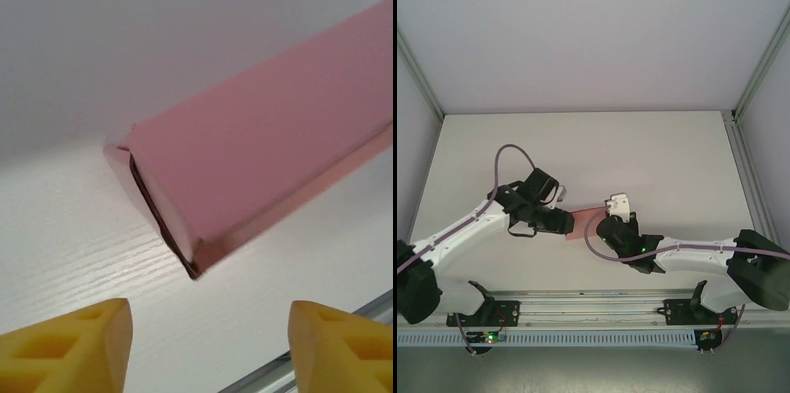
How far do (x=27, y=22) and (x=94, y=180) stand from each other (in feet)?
0.259

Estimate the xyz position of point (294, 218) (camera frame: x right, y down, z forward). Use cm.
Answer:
(7.0, 1.5, 22.6)

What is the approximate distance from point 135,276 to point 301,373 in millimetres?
127

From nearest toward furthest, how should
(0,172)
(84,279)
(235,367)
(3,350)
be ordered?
1. (3,350)
2. (0,172)
3. (84,279)
4. (235,367)

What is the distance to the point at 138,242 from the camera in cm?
18.9

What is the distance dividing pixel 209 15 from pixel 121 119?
0.253ft

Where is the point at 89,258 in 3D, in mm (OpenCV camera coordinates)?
(-59, 34, 180)

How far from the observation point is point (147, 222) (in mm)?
188

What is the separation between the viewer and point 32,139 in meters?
0.159

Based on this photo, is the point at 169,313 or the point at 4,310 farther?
the point at 169,313

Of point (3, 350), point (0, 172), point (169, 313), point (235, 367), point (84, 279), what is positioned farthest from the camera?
point (235, 367)

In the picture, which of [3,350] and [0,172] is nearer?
[3,350]

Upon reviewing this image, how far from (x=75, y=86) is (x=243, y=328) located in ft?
0.629

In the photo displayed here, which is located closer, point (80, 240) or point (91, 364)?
point (91, 364)

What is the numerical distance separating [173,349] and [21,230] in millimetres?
121

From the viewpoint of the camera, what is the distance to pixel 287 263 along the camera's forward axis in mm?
234

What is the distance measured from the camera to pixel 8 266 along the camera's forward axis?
0.543 ft

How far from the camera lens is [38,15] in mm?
151

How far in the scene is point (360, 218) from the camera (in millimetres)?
252

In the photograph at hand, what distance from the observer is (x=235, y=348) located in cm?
23.3

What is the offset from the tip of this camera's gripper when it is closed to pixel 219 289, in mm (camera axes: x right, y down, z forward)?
(10, 28, 124)

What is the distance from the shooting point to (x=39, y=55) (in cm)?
15.4

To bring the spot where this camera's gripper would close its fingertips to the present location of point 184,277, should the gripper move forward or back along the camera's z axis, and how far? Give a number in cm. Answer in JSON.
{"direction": "forward", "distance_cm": 11.2}

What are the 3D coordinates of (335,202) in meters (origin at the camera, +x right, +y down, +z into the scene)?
(0.105, 0.005, 0.238)

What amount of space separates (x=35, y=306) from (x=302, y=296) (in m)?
0.185

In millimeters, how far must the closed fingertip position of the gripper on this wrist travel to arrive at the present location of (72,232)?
110

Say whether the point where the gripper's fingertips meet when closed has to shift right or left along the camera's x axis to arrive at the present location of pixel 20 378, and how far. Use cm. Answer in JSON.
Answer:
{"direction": "left", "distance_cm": 3.8}
